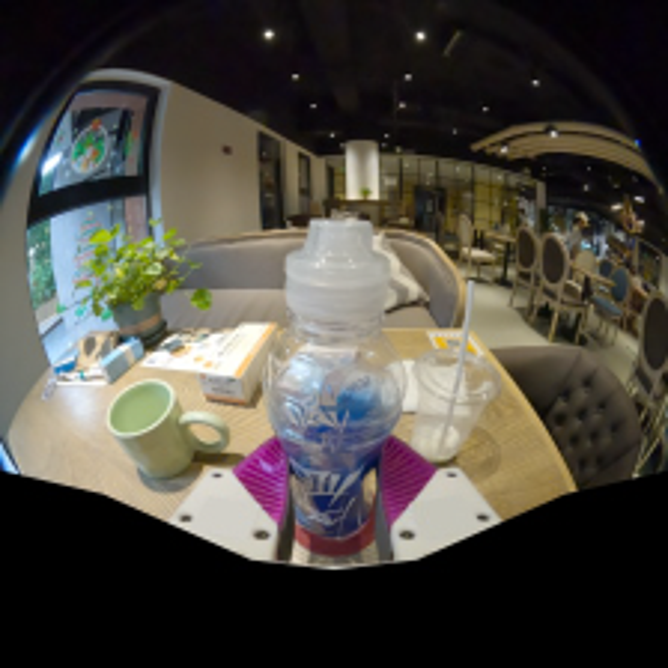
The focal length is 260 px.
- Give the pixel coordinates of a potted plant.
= x=126, y=278
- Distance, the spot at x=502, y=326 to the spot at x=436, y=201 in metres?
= 4.287
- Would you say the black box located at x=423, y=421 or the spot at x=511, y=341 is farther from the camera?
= Not visible.
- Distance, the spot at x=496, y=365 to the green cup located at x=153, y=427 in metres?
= 0.529
